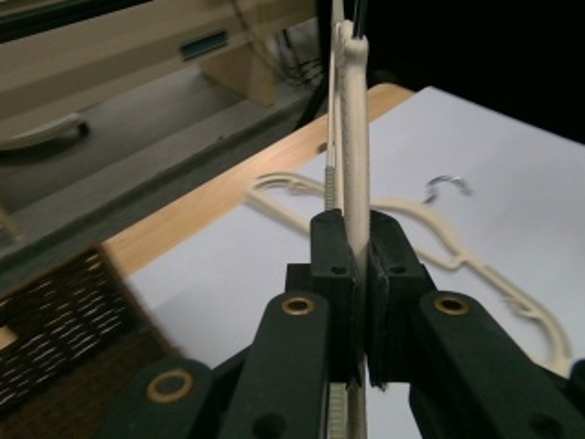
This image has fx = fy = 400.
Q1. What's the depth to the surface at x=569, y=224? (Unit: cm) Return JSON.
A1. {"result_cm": 48}

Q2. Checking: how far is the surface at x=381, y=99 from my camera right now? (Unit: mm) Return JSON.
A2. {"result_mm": 748}

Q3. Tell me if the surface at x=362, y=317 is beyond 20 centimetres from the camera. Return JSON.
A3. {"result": false}

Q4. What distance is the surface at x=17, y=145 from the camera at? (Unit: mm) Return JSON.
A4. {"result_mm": 1641}

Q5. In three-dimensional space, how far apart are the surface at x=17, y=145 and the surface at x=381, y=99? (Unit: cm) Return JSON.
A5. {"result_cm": 156}

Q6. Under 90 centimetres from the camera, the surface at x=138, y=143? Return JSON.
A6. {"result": false}

